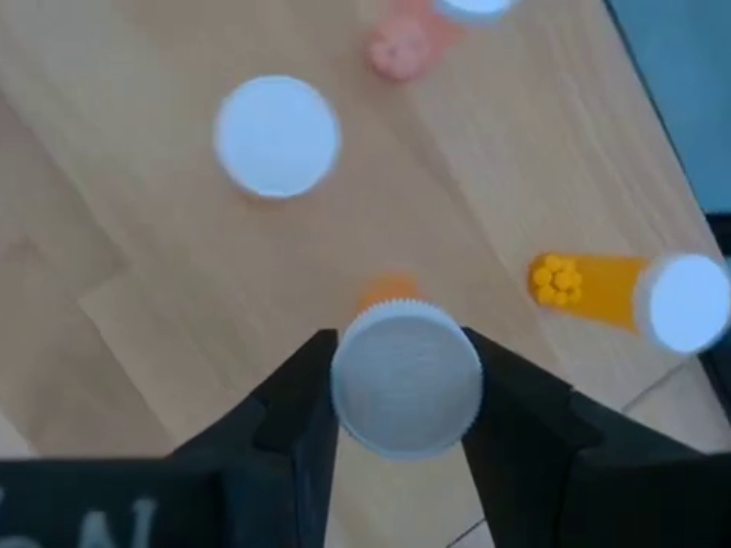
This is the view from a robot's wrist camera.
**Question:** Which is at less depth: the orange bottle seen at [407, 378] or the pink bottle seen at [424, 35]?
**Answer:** the orange bottle

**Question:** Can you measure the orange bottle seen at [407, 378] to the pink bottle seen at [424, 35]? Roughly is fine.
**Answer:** 12 centimeters

